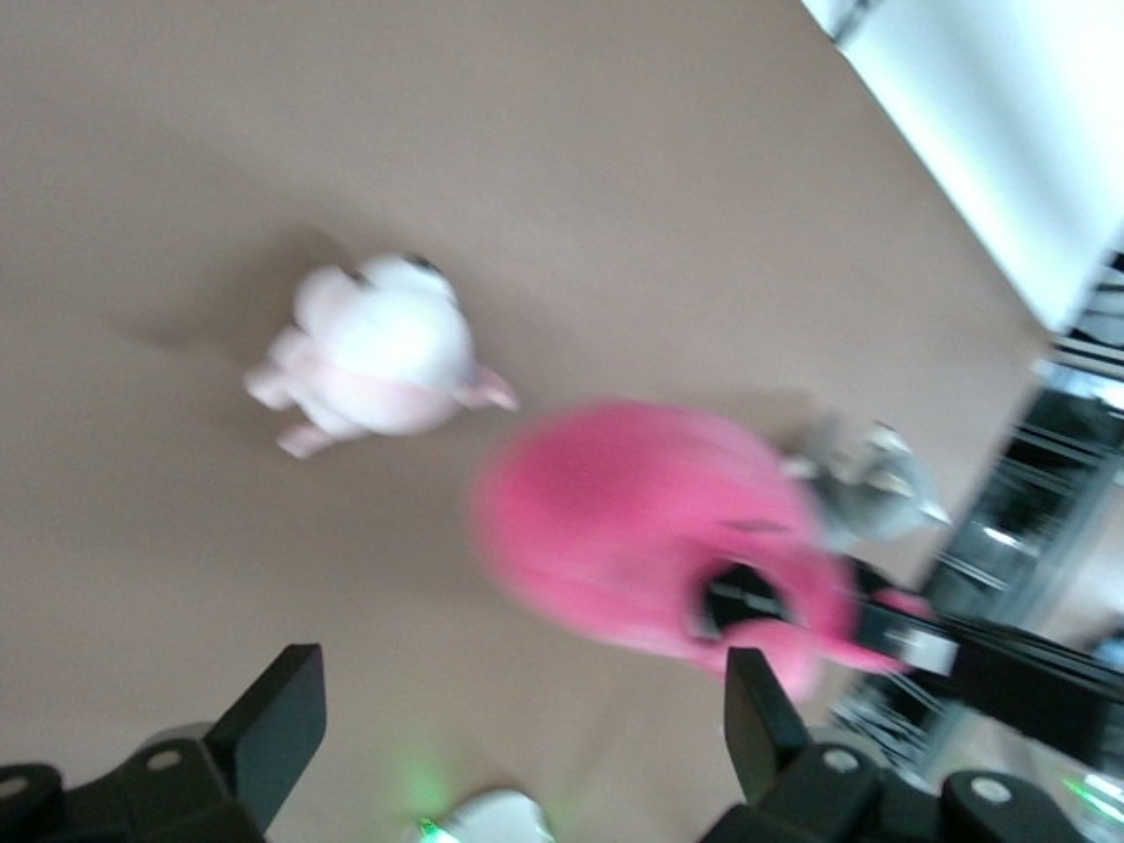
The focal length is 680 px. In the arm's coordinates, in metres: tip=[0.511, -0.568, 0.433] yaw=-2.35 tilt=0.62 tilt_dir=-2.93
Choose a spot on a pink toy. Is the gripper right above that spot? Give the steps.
Pink toy: pixel (622, 508)
Where the gripper would land: (290, 364)
Error right in the image ≈ 0.095 m
Error up in the image ≈ -0.026 m
Image right, in the arm's axes = (cos(yaw), sin(yaw)) = (cos(-2.35), sin(-2.35)) = (-0.703, -0.711)
Image up, in the arm's axes = (-sin(yaw), cos(yaw)) = (0.711, -0.703)
Move = error right × image right + error up × image up = 0.095 × (-0.703, -0.711) + (-0.026) × (0.711, -0.703) = (-0.085, -0.049) m
New position = tip + move = (0.511, -0.568) + (-0.085, -0.049) = (0.426, -0.617) m
Length of the move = √((-0.085)² + (-0.049)²) = 0.098 m
Lined up (within 0.02 m)? 0.098 ≥ 0.02, so no
